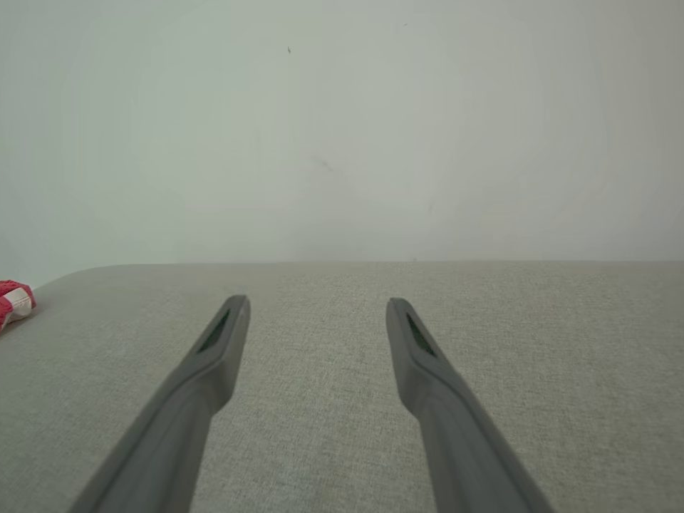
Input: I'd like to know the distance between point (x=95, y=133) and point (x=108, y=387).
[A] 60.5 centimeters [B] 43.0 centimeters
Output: [A]
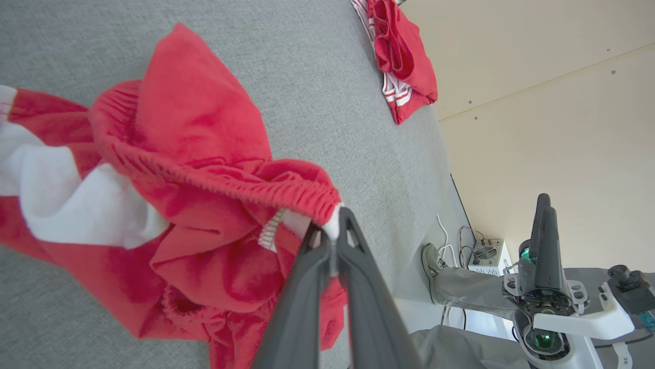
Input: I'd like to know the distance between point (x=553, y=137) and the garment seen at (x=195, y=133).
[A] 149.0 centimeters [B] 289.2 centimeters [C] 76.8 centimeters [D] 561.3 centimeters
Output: [A]
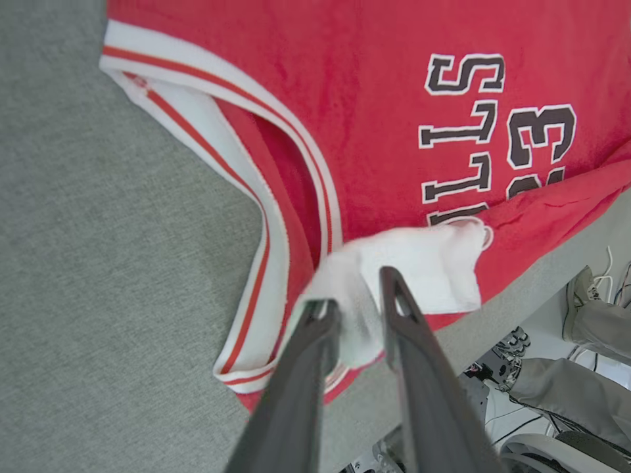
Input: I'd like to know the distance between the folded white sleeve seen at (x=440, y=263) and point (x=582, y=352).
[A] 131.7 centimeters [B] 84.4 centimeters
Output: [A]
